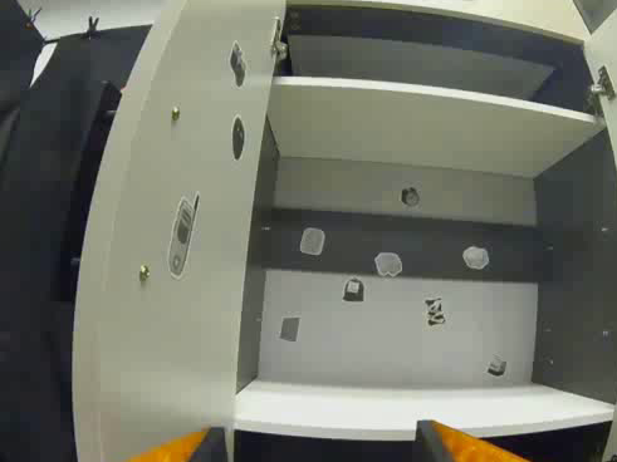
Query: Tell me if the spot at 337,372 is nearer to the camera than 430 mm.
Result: Nope
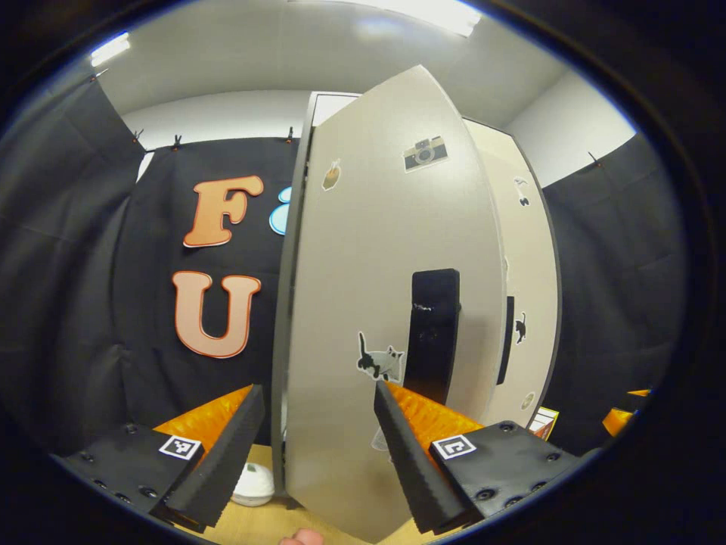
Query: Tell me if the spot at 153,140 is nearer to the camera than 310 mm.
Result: Nope
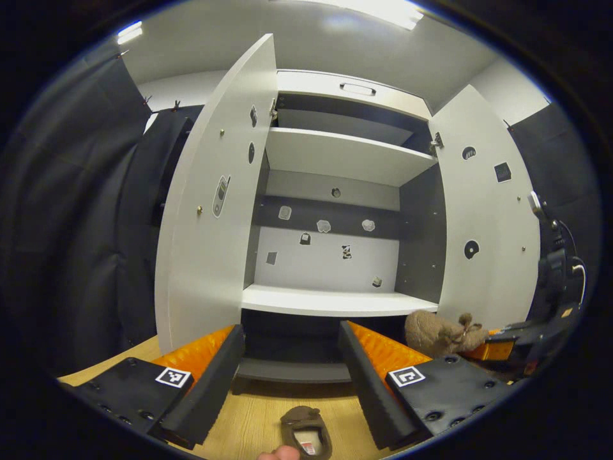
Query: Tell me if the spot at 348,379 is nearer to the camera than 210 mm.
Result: Nope
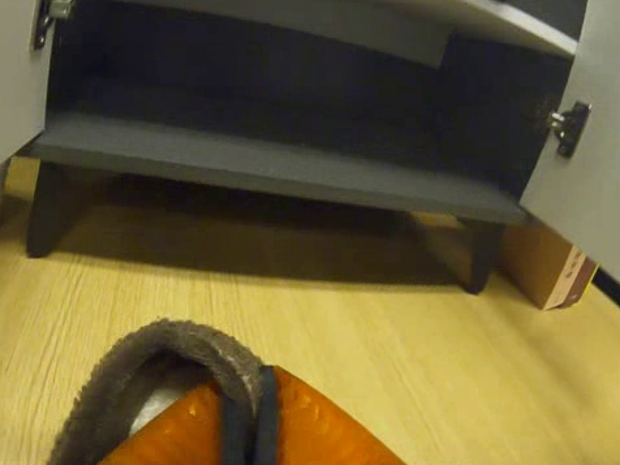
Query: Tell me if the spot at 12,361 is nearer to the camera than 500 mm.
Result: Yep
